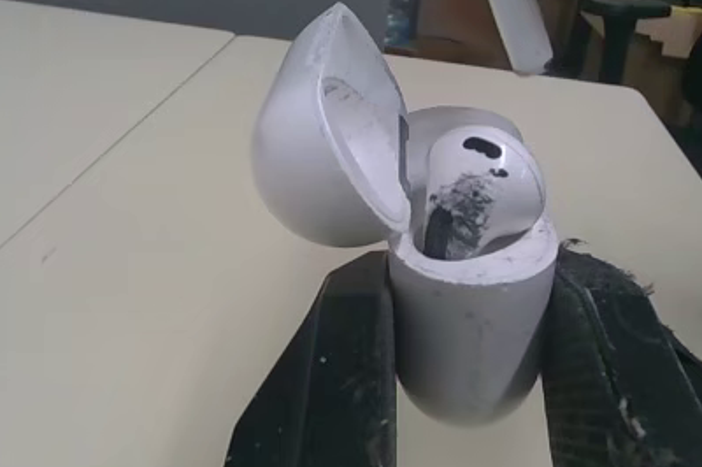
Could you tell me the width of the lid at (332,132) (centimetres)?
about 1.9 centimetres
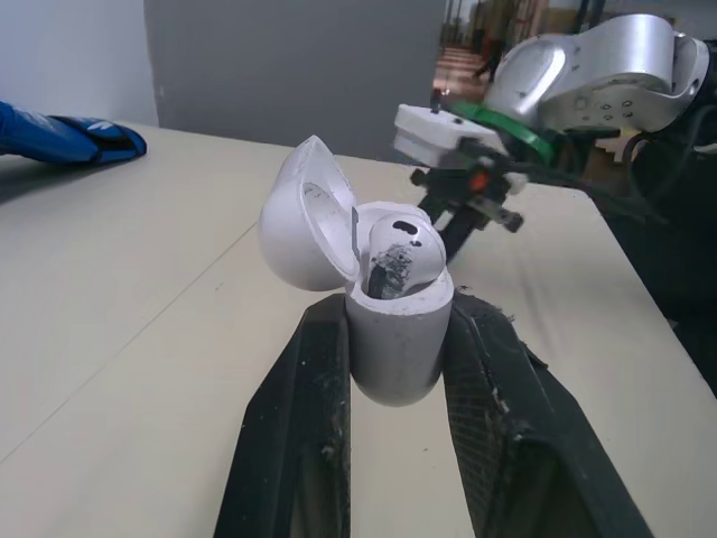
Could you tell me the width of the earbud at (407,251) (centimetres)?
about 1.4 centimetres
